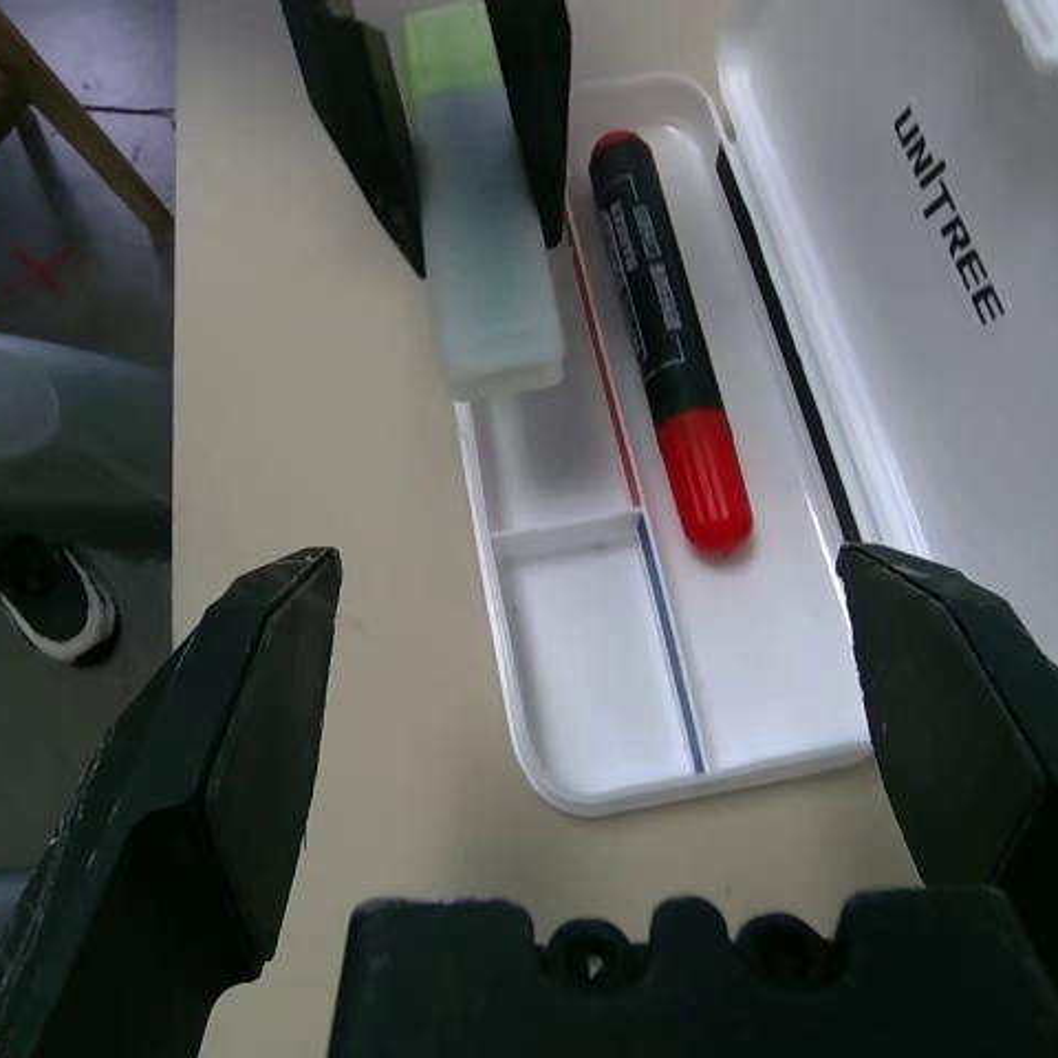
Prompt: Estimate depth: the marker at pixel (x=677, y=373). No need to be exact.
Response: Roughly 21 cm.

